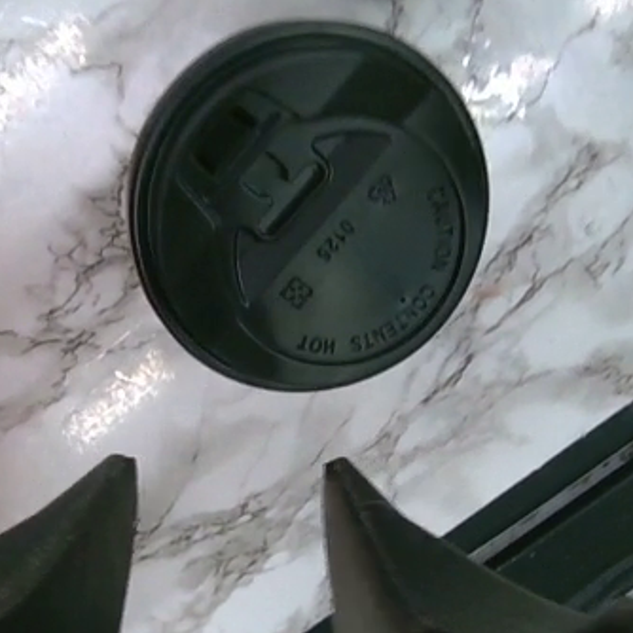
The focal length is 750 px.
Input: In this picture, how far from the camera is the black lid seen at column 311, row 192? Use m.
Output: 0.168 m
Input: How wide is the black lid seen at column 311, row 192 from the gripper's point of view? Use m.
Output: 0.084 m
